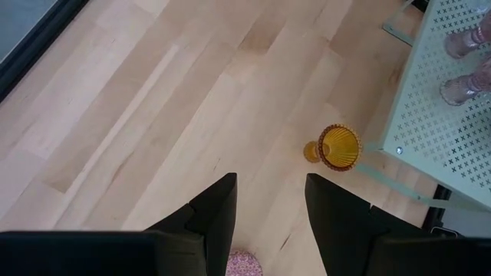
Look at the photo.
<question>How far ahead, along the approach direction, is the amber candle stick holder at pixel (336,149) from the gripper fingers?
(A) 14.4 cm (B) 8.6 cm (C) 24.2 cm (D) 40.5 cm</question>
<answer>C</answer>
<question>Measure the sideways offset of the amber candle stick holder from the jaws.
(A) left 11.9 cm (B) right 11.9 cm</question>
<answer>B</answer>
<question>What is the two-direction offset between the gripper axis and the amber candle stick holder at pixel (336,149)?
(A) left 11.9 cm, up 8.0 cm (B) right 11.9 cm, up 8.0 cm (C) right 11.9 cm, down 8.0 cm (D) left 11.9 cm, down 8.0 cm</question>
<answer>C</answer>
